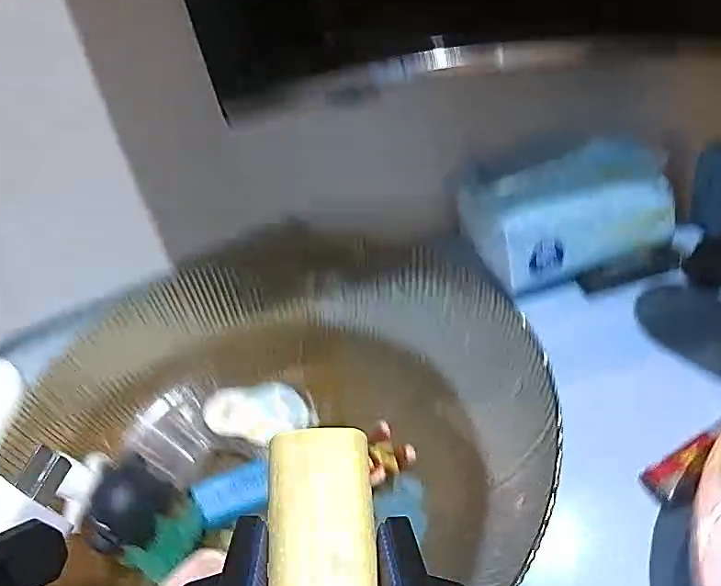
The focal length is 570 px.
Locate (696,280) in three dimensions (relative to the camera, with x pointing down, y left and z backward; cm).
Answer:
(-1.8, -23.5, -34.7)

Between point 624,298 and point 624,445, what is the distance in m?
0.120

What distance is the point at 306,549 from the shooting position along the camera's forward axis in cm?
11.4

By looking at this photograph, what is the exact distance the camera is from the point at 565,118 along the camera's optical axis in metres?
0.393

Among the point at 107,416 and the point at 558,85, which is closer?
the point at 107,416

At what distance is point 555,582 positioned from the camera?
0.698ft

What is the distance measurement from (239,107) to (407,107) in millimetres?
153

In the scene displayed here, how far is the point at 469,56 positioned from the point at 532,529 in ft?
0.701

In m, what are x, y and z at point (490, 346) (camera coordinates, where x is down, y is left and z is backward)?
(0.024, -0.061, -0.262)

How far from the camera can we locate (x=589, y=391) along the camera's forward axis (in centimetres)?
29.5

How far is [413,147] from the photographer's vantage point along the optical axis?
397 mm

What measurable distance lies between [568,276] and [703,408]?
0.126m

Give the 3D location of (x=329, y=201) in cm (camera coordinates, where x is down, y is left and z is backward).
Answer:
(-6.8, 2.2, -41.4)

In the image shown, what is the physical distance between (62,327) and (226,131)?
0.216 m

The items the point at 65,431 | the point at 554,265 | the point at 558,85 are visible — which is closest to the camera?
the point at 65,431

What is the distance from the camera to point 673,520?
0.731 feet

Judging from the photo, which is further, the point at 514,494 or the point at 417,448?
the point at 417,448

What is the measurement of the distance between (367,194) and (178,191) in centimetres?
13.7

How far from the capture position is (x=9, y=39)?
0.972 feet

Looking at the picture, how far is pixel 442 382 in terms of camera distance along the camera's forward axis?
301 millimetres

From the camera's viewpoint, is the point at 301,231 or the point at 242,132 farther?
the point at 301,231

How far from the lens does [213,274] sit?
1.048ft

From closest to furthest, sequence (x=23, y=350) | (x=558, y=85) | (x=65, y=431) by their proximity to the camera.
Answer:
(x=65, y=431)
(x=558, y=85)
(x=23, y=350)
